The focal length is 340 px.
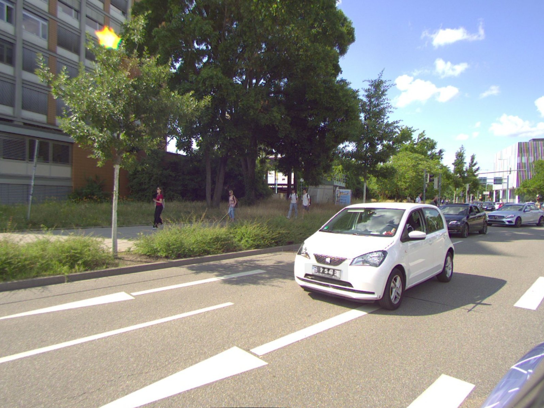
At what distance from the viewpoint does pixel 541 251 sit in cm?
1053

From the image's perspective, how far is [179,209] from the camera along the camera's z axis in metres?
20.1

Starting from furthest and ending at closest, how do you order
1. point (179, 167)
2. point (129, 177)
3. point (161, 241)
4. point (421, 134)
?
point (421, 134), point (179, 167), point (129, 177), point (161, 241)

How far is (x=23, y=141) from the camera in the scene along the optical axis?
19619mm

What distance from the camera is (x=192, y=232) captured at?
9.09m

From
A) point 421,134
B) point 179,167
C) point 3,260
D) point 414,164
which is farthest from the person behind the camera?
point 421,134

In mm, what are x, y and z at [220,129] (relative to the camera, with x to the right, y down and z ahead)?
(-2746, -3832, 17733)

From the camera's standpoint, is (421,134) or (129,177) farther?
(421,134)

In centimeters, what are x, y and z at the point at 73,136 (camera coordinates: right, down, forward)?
(-441, -145, 724)

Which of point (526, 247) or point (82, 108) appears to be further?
point (526, 247)

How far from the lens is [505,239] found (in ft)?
46.3

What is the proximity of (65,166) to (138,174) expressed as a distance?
539 centimetres

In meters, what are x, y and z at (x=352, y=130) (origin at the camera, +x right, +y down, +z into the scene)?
(3.53, -3.11, 15.06)

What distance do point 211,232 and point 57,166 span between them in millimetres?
17867

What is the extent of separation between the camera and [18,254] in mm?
6180

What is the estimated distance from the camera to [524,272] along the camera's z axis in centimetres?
757

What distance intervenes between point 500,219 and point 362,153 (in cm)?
1233

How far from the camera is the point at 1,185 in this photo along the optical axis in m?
18.4

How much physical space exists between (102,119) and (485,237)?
15.1 meters

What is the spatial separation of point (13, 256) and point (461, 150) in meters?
33.1

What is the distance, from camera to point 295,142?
20.9m

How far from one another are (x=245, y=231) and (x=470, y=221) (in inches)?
421

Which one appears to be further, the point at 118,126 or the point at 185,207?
the point at 185,207
